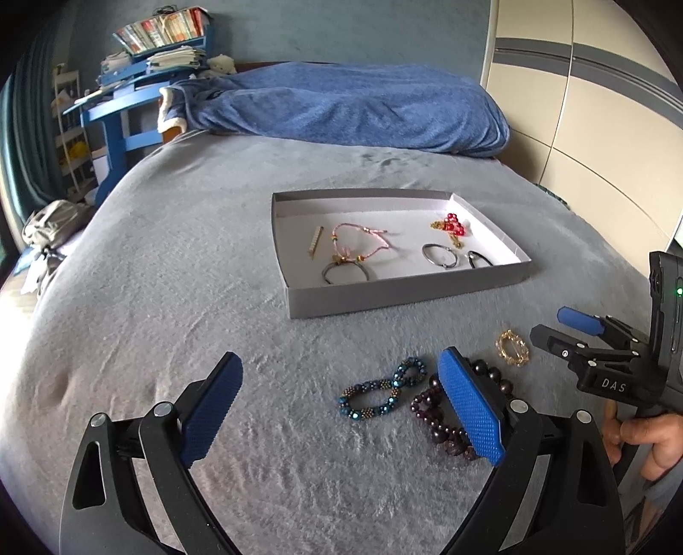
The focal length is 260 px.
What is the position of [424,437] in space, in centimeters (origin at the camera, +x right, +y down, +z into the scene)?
(5.6, 10.5, 14.9)

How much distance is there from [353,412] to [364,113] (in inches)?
36.88

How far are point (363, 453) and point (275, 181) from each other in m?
0.45

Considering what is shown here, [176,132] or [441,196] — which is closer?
[441,196]

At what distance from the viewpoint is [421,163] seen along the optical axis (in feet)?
2.16

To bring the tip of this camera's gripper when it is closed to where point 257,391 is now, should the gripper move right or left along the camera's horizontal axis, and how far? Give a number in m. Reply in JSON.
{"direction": "left", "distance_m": 0.058}

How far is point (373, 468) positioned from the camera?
132mm

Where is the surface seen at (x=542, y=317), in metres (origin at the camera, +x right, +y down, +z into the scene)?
(0.240, 0.042, 0.244)

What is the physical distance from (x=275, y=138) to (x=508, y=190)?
0.75 metres

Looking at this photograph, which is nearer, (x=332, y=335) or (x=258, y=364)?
(x=258, y=364)

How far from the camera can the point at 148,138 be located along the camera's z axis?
114.1 cm

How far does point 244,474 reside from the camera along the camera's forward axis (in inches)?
4.71

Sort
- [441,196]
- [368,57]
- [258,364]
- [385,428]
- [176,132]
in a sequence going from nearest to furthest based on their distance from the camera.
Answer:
[385,428], [258,364], [441,196], [176,132], [368,57]

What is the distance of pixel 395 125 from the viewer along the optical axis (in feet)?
2.69

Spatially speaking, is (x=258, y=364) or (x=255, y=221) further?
(x=255, y=221)

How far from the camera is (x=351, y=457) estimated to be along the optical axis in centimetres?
13.7

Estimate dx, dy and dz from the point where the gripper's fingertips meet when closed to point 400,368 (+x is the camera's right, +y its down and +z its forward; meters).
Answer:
(0.043, 0.028, 0.052)

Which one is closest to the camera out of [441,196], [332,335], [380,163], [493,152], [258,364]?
[258,364]

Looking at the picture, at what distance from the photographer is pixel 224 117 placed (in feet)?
2.35

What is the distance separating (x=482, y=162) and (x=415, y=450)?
1045 millimetres

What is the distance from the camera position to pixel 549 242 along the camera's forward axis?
40.2 centimetres

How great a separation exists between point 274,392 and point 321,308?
0.255 ft

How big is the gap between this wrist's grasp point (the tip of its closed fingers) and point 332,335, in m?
0.08

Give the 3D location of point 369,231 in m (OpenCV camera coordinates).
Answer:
(0.035, -0.064, 0.330)

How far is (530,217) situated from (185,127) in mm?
1078

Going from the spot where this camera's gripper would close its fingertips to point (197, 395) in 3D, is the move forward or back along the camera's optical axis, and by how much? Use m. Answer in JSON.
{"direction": "back", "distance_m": 0.057}

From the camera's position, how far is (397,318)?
22.9 centimetres
